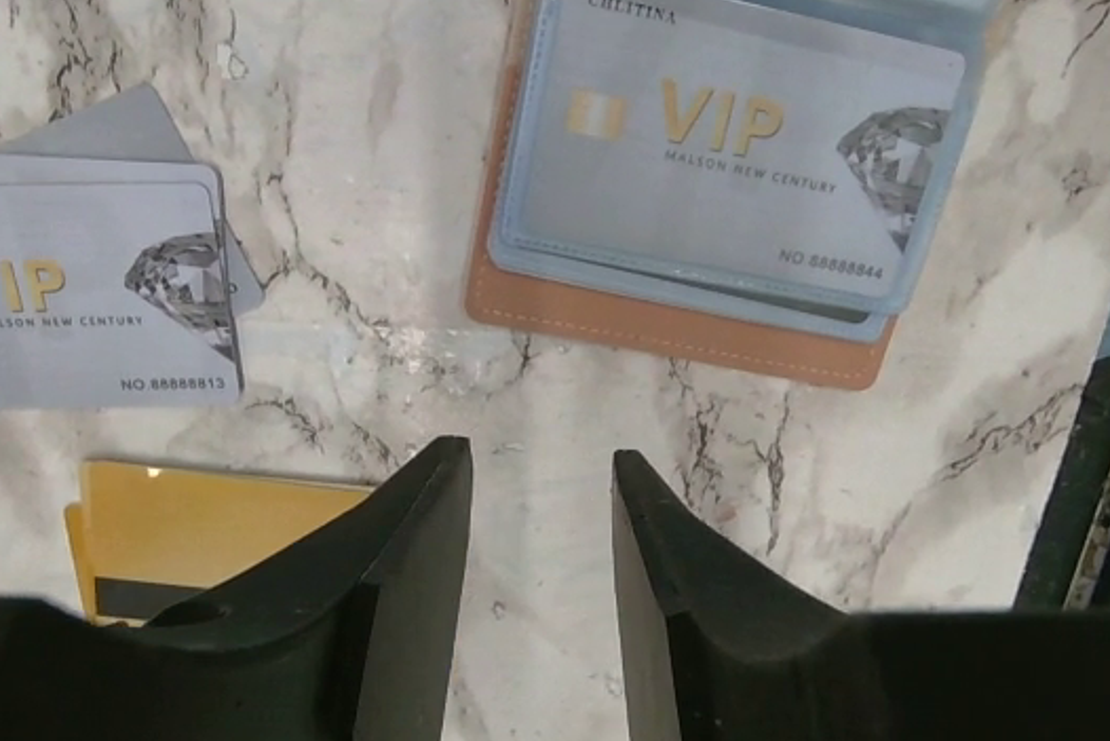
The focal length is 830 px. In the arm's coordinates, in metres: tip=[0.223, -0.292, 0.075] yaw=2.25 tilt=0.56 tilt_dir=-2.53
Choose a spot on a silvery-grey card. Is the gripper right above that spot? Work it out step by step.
Silvery-grey card: pixel (36, 294)
Going straight down, the gripper lands at: (534, 367)
Gap right in the picture ≈ -0.115 m
Gap up in the picture ≈ 0.022 m
Picture right, in the arm's axes = (cos(yaw), sin(yaw)) = (cos(2.25), sin(2.25)) = (-0.628, 0.778)
Picture up, in the arm's axes = (-sin(yaw), cos(yaw)) = (-0.778, -0.628)
Move = gap right × picture right + gap up × picture up = -0.115 × (-0.628, 0.778) + 0.022 × (-0.778, -0.628) = (0.055, -0.103) m
Goal = tip + move = (0.223, -0.292) + (0.055, -0.103) = (0.278, -0.395) m
Distance to move = √(0.055² + (-0.103)²) = 0.117 m
Lined up (within 0.02 m)? 0.117 ≥ 0.02, so no
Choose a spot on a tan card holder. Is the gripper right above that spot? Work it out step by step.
Tan card holder: pixel (501, 298)
Going straight down, the gripper lands at: (534, 367)
Gap right in the picture ≈ -0.008 m
Gap up in the picture ≈ 0.018 m
Picture right, in the arm's axes = (cos(yaw), sin(yaw)) = (cos(2.25), sin(2.25)) = (-0.628, 0.778)
Picture up, in the arm's axes = (-sin(yaw), cos(yaw)) = (-0.778, -0.628)
Move = gap right × picture right + gap up × picture up = -0.008 × (-0.628, 0.778) + 0.018 × (-0.778, -0.628) = (-0.009, -0.018) m
Goal = tip + move = (0.223, -0.292) + (-0.009, -0.018) = (0.214, -0.310) m
Distance to move = √((-0.009)² + (-0.018)²) = 0.02012 m
Lined up (within 0.02 m)? 0.02012 ≥ 0.02, so no
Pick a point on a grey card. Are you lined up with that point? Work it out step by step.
Grey card: pixel (129, 125)
Going straight down, the gripper lands at: (534, 367)
Gap right in the picture ≈ -0.087 m
Gap up in the picture ≈ 0.059 m
Picture right, in the arm's axes = (cos(yaw), sin(yaw)) = (cos(2.25), sin(2.25)) = (-0.628, 0.778)
Picture up, in the arm's axes = (-sin(yaw), cos(yaw)) = (-0.778, -0.628)
Move = gap right × picture right + gap up × picture up = -0.087 × (-0.628, 0.778) + 0.059 × (-0.778, -0.628) = (0.009, -0.105) m
Goal = tip + move = (0.223, -0.292) + (0.009, -0.105) = (0.232, -0.397) m
Distance to move = √(0.009² + (-0.105)²) = 0.105 m
Lined up (within 0.02 m)? 0.105 ≥ 0.02, so no
